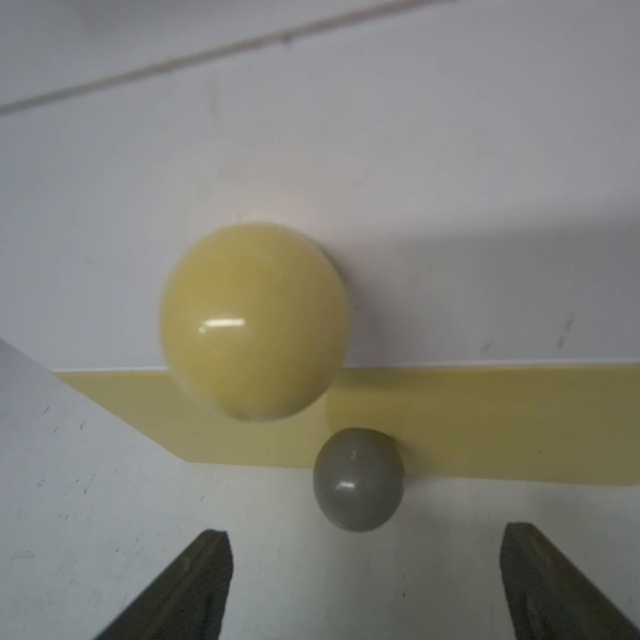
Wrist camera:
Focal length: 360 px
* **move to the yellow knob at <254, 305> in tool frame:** Left by 0.02 m, up by 0.07 m and back by 0.01 m
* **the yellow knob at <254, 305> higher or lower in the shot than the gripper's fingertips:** Higher
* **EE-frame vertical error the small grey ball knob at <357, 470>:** Up by 0.01 m
